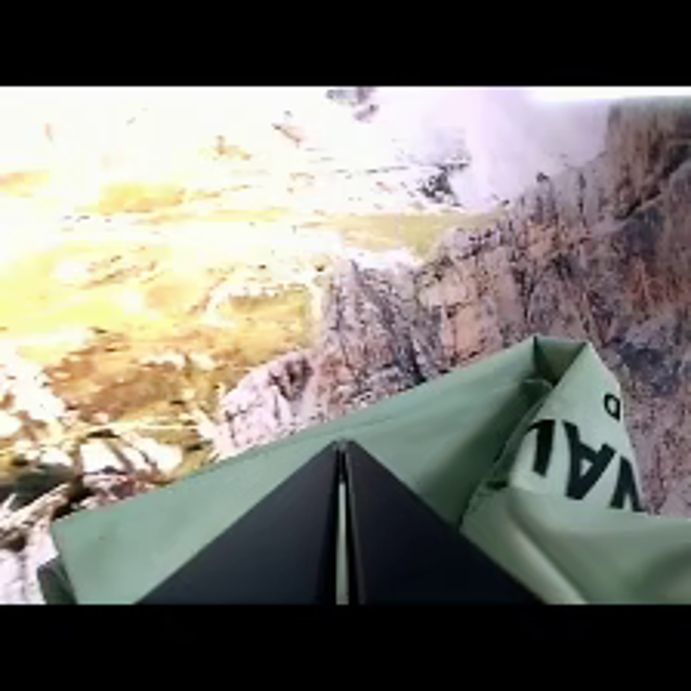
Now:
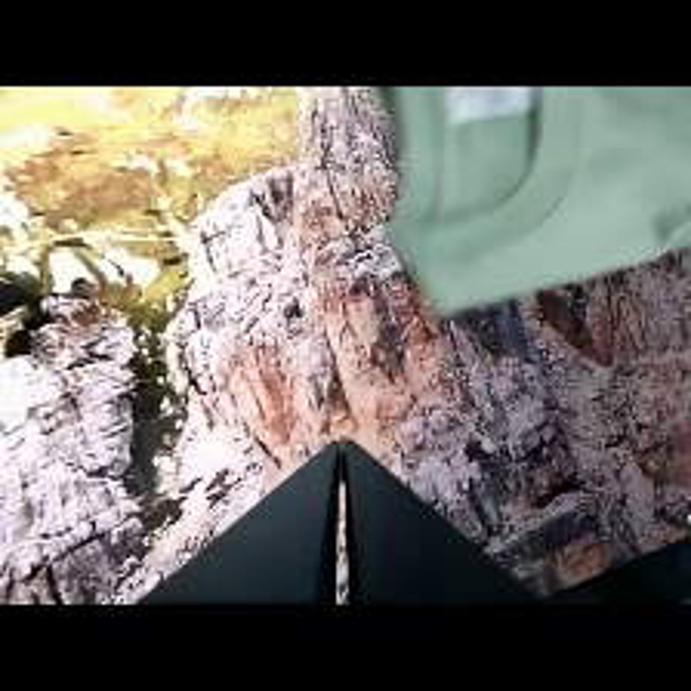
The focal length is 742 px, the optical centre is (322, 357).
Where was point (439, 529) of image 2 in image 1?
on the gripper
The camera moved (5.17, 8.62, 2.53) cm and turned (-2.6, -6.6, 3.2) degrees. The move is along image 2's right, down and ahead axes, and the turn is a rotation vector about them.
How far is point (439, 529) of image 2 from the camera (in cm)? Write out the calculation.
Same point in image 1: it moves with the camera, so can't triangulate
Estimated depth ≈ 12.6 cm
